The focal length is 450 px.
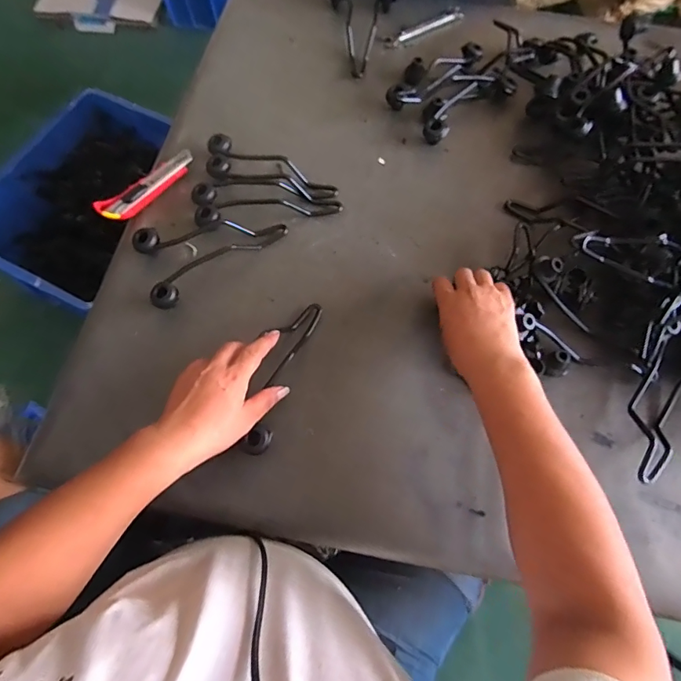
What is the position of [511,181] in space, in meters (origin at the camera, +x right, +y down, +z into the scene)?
(0.250, -0.232, 0.660)

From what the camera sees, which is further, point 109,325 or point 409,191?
point 409,191

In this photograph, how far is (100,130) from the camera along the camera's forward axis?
1.341 metres

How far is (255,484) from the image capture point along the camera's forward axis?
52.3 centimetres

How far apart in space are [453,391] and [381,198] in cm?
30.0

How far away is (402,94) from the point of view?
2.225 feet

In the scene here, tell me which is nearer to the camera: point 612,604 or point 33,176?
point 612,604

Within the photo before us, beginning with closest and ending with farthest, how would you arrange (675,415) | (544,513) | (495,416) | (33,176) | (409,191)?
(544,513), (495,416), (675,415), (409,191), (33,176)

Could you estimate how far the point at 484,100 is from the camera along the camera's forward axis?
2.380ft

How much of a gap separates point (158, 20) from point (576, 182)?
1.952 m

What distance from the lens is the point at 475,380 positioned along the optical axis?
1.456ft

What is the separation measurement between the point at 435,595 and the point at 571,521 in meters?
0.273

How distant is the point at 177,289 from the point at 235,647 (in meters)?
0.417

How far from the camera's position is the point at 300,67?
2.420 ft

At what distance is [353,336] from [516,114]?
0.456 metres

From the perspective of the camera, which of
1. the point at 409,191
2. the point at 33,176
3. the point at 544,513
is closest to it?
the point at 544,513

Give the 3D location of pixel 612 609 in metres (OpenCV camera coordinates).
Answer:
(0.193, 0.192, 0.321)

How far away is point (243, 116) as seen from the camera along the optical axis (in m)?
0.686

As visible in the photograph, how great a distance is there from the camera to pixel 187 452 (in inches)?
17.13

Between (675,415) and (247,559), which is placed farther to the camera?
(675,415)

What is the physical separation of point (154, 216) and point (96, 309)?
6.02 inches

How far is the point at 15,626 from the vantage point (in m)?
0.356

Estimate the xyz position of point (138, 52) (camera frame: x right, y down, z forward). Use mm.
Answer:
(-828, -1179, 1850)
